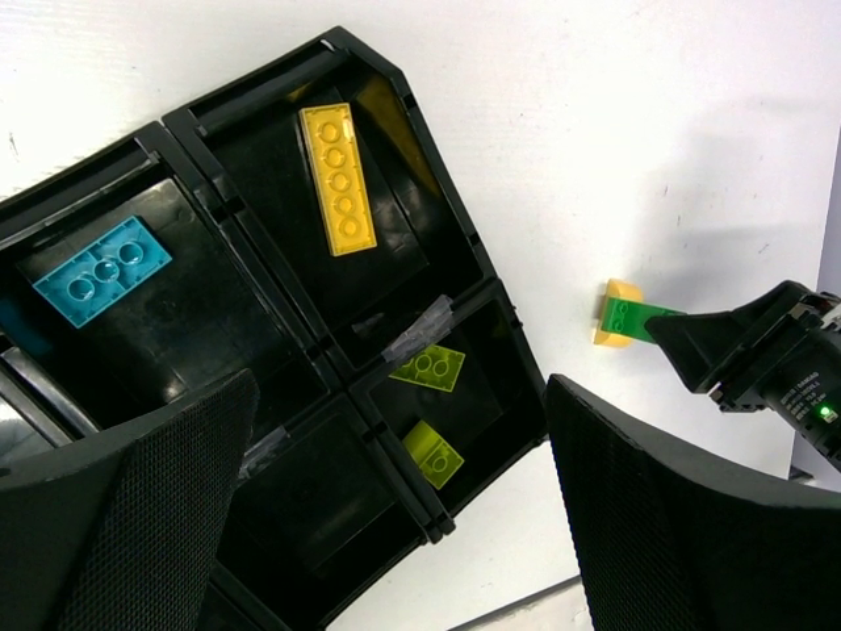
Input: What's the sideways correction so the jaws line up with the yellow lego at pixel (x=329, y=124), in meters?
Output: Left 0.054 m.
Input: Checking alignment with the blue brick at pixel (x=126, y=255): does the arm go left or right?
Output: Left.
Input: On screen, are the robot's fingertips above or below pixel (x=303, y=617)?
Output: Above.
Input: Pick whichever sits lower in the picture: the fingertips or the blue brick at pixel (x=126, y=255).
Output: The fingertips.
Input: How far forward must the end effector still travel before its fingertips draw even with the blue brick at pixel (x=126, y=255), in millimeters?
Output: 130 mm.
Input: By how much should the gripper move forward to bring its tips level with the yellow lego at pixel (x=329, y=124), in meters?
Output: 0.223 m.
